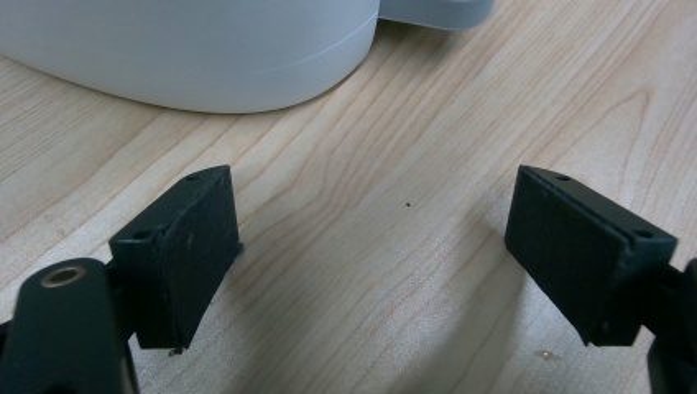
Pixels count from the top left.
Question: What's the depth to pixel x=447, y=191?
a) 17.4 centimetres
b) 10.9 centimetres
Answer: b) 10.9 centimetres

Question: which of pixel x=175, y=209 and pixel x=48, y=73 does the camera see from farther away
a) pixel x=48, y=73
b) pixel x=175, y=209
Answer: a) pixel x=48, y=73

Question: Depth estimate for pixel x=73, y=74, please.
a) 4.5 centimetres
b) 11.6 centimetres
c) 18.7 centimetres
d) 7.2 centimetres
Answer: b) 11.6 centimetres

Question: Estimate how far from the lens pixel x=438, y=64 is.
a) 13.1 centimetres
b) 21.5 centimetres
Answer: a) 13.1 centimetres

Question: From the viewpoint of this shot, is pixel x=447, y=183 under 20 centimetres away?
a) Yes
b) No
Answer: a) Yes

